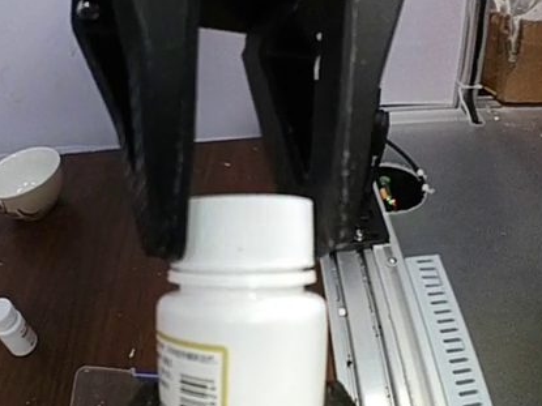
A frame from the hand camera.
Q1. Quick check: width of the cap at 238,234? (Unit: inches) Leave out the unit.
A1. 0.5

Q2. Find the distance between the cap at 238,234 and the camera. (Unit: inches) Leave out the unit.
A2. 2.9

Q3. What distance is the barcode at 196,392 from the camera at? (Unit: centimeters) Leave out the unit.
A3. 6.8

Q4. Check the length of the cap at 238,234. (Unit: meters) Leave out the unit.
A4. 0.022

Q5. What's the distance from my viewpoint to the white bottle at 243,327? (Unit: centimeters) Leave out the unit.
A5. 6.8

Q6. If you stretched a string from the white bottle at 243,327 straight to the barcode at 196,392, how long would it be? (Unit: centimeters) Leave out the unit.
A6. 1.5

